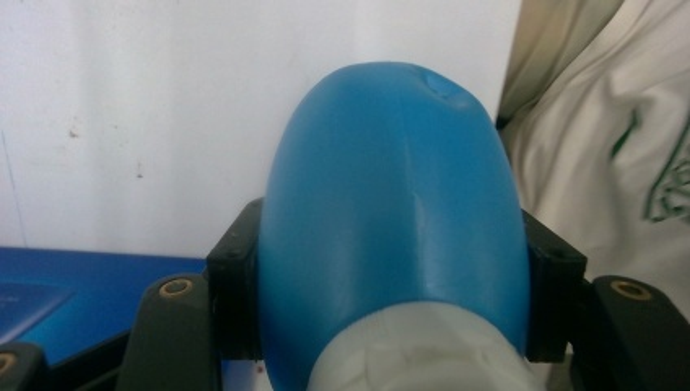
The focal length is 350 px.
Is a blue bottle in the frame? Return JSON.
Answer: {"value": true}
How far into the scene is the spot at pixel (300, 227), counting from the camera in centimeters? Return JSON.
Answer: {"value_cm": 7.8}
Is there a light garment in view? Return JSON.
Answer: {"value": true}
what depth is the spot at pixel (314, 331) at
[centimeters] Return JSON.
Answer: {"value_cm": 7.1}
